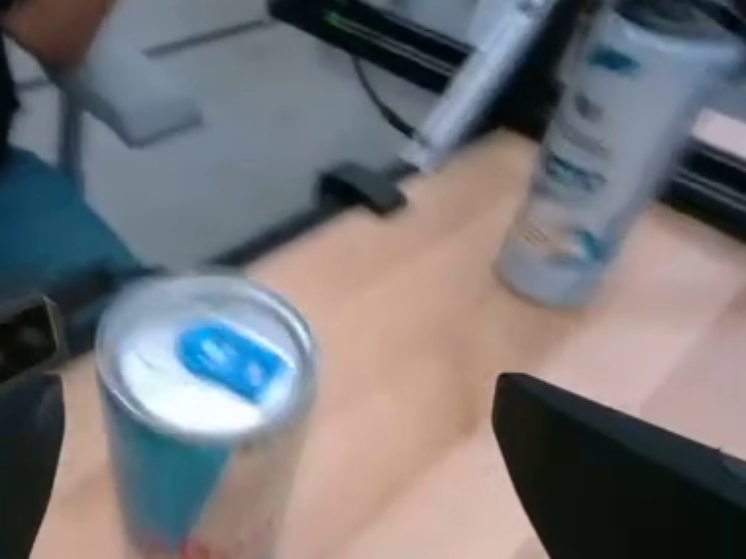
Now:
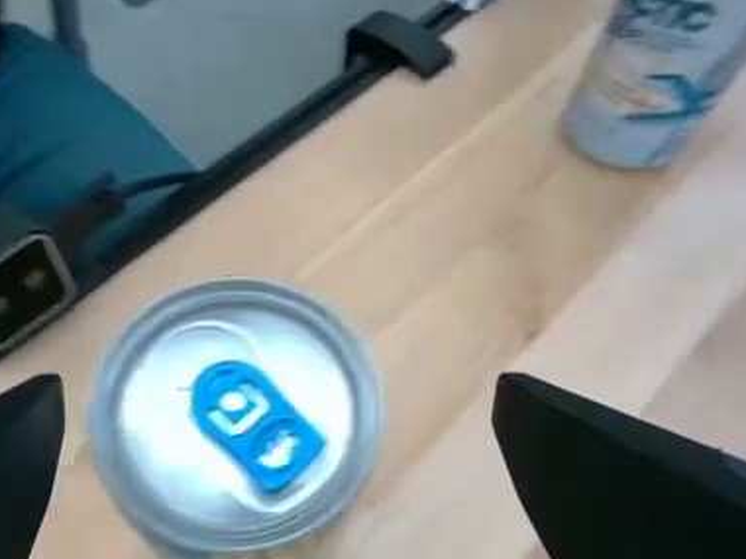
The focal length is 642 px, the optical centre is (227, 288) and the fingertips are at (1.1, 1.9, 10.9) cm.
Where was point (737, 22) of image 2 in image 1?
[624, 189]
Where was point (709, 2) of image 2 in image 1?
[603, 173]
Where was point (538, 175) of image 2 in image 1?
[474, 302]
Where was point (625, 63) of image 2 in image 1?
[542, 216]
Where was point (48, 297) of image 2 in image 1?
[37, 354]
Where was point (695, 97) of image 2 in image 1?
[598, 247]
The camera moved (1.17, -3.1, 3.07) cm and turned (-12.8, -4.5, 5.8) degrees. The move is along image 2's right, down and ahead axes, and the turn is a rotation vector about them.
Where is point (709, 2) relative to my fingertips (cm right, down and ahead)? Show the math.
Match in image 1: (603, 173)
Lens distortion: small
Without the rotation = (603, 173) rotated by (12.8, 4.5, -5.8) degrees = (684, -41)
Disparity in y = -41 − 2 = -43 px
Pixels from centre = -41 − 288 = -329 px
Depth = (focal length × move down − pixels from centre × move ahead) / disparity = (642 × (-3.1) − (-329) × 3.07) / (-43) = (-1990.2 − (-1010.03)) / (-43) = -980.17 / (-43) = 22.8 cm
Right of the camera ≈ 17.4 cm
Down from the camera ≈ -10.3 cm
Offset = (right, down, depth) − fingertips = (17.4, -10.3, 22.8) − (1.1, 1.9, 10.9) = (16.3, -12.2, 11.9) cm
Between the fingers? no
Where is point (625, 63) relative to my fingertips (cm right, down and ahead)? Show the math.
Match in image 1: (542, 216)
Lens distortion: small
Without the rotation = (542, 216) rotated by (12.8, 4.5, -5.8) degrees = (611, 19)
Disparity in y = 19 − 63 = -44 px
Pixels from centre = 19 − 288 = -269 px
Depth = (focal length × move down − pixels from centre × move ahead) / disparity = (642 × (-3.1) − (-269) × 3.07) / (-44) = (-1990.2 − (-825.83)) / (-44) = -1164.37 / (-44) = 26.5 cm
Right of the camera ≈ 16.7 cm
Down from the camera ≈ -9.4 cm
Offset = (right, down, depth) − fingertips = (16.7, -9.4, 26.5) − (1.1, 1.9, 10.9) = (15.6, -11.3, 15.6) cm
Between the fingers? no
